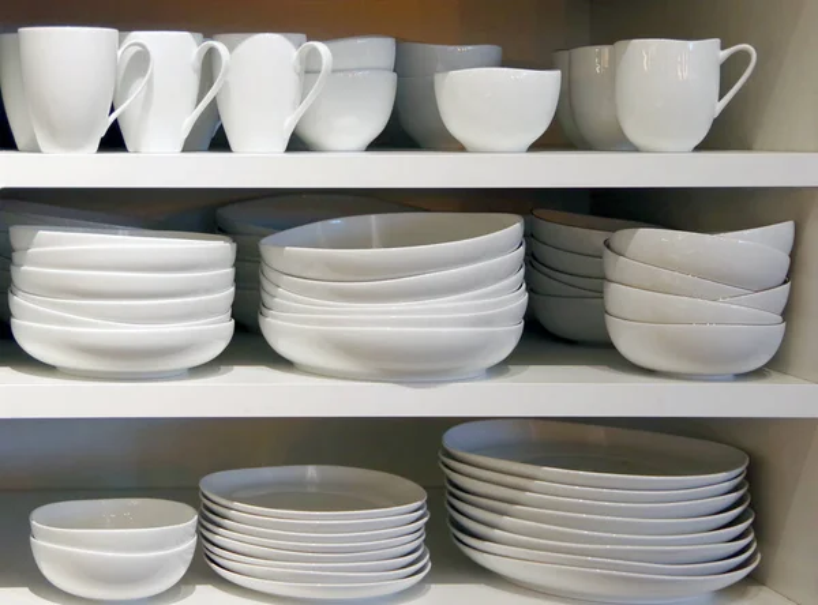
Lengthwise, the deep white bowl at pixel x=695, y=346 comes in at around 0.14 meters.
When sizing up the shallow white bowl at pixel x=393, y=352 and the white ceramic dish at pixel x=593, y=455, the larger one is the white ceramic dish.
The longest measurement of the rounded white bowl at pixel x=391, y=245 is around 0.22 meters.
